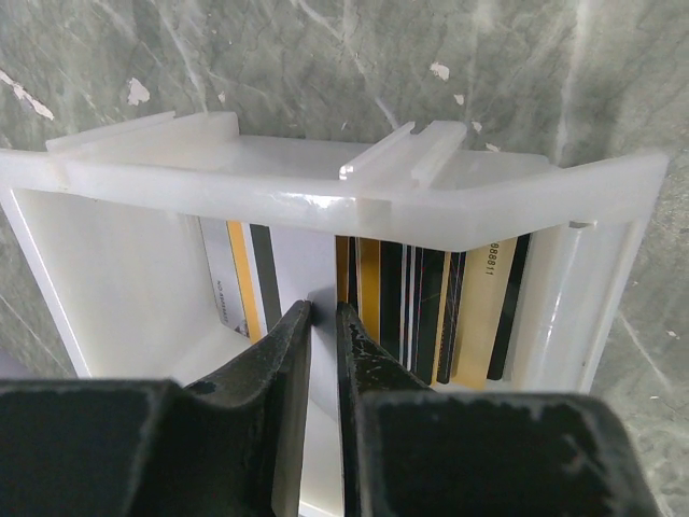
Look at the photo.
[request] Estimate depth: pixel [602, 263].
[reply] 10.6 cm
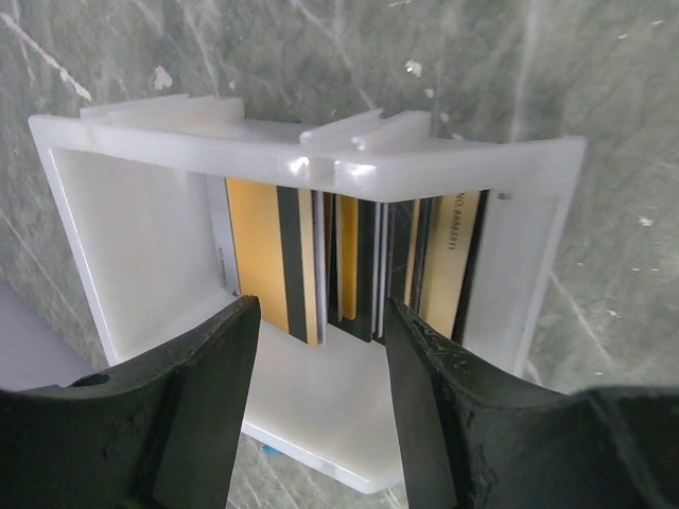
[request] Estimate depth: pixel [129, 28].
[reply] 21.1 cm
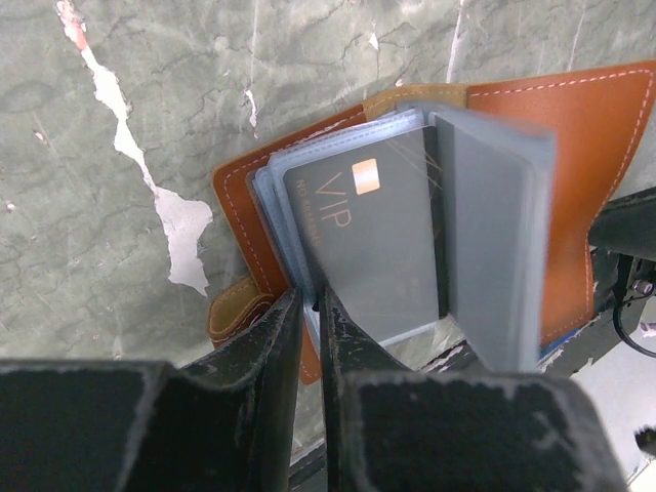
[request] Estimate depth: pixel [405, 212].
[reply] 14.5 cm
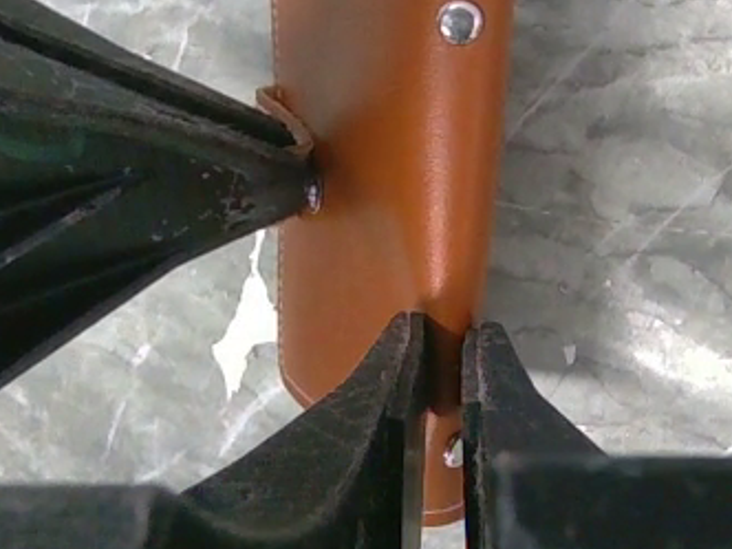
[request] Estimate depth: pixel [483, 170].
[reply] 13.6 cm
